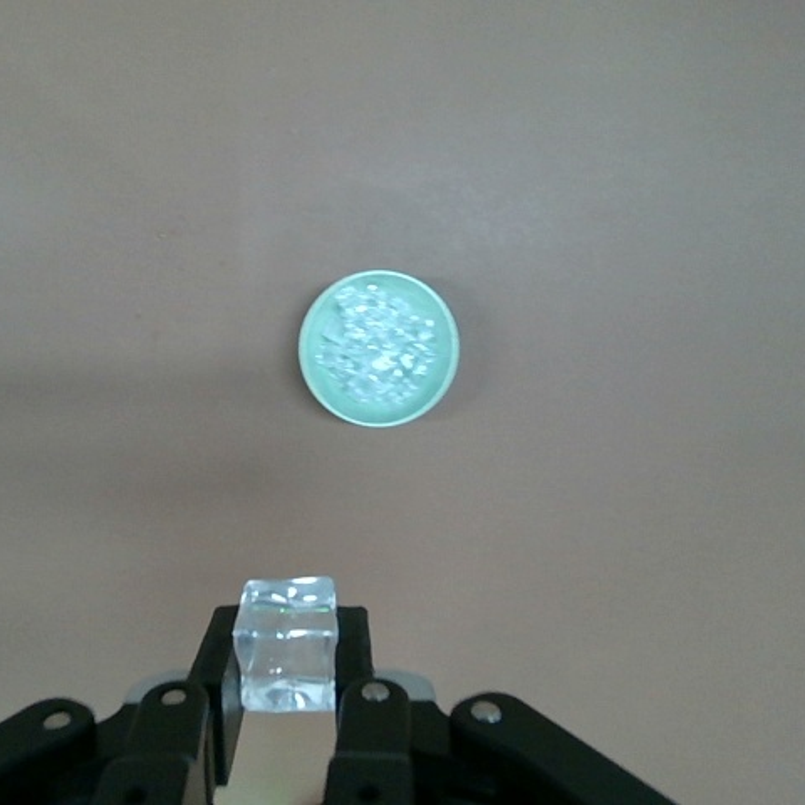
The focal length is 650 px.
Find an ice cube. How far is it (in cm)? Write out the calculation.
Position in the image: (285, 644)
Edge pixels: (285, 579), (285, 713)
Apparent size = 713 - 579 = 134 px
True size ≈ 3.0 cm
Distance from the camera = focal length · true size / apparent size = 650 · 3.0 / 134 = 14.6 cm
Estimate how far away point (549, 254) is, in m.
0.587
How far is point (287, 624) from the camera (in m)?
0.142
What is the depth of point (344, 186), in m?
0.579
